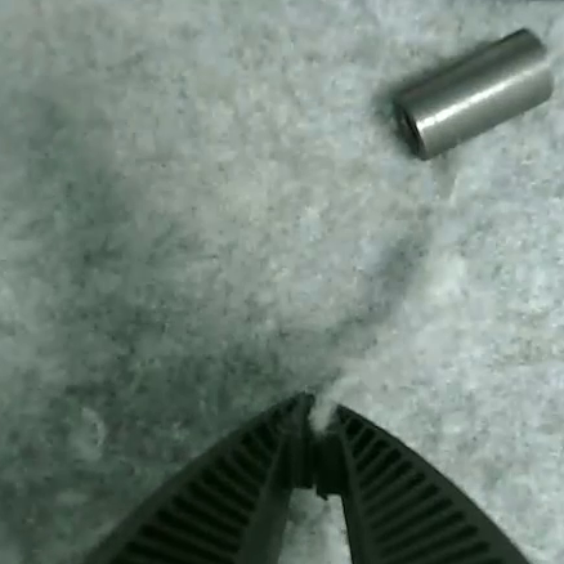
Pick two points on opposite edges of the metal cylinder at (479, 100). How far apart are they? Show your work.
Actual size ≈ 1.7 cm
Edge pixels: (459, 61), (493, 127)
Size in the image = √((493 − 459)² + (127 − 61)²) = 74 px
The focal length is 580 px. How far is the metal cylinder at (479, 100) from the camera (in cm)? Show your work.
Distance = focal length × actual size / size in the image = 580 × 1.7 / 74 = 13.3 cm
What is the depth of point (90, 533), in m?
0.132
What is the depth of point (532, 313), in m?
0.134
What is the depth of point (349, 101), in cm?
14.4
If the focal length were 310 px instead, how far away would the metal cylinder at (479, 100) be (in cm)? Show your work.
Distance = focal length × actual size / size in the image = 310 × 1.7 / 74 = 7.1 cm
